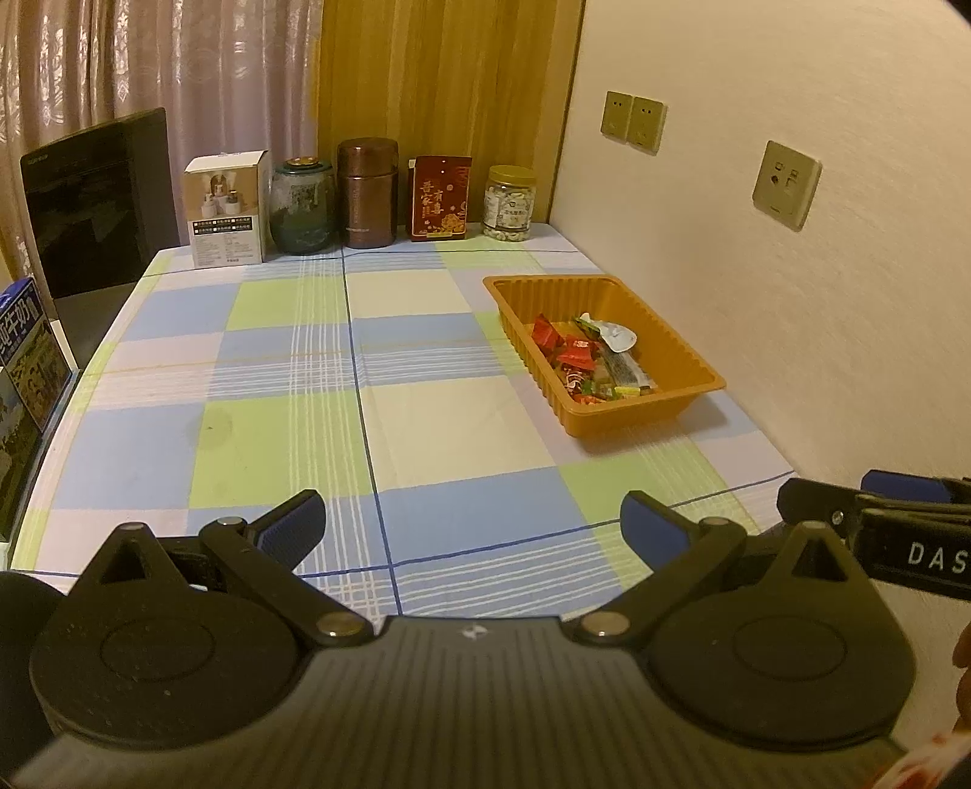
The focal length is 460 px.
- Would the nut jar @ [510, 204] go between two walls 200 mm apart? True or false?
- True.
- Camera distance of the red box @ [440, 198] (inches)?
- Approx. 30.8 in.
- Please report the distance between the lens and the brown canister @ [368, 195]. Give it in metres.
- Approx. 0.733 m.
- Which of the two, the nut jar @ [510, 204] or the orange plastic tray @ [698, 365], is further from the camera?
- The nut jar.
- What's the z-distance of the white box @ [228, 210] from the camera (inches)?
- Approx. 25.1 in.
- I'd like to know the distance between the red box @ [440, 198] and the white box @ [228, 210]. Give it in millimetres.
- Approx. 380 mm.
